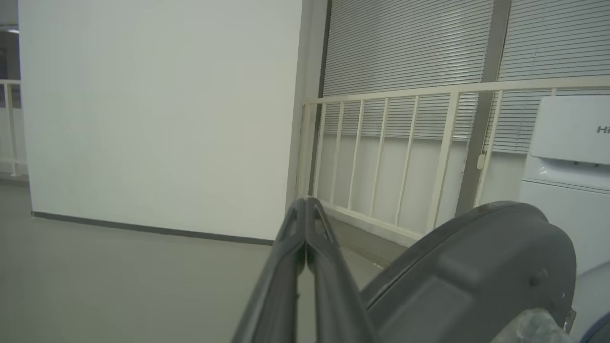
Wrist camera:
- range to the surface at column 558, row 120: 338 millimeters
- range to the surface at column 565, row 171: 334 millimeters
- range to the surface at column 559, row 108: 338 millimeters
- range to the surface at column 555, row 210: 342 millimeters
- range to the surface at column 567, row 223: 332 millimeters
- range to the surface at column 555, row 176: 343 millimeters
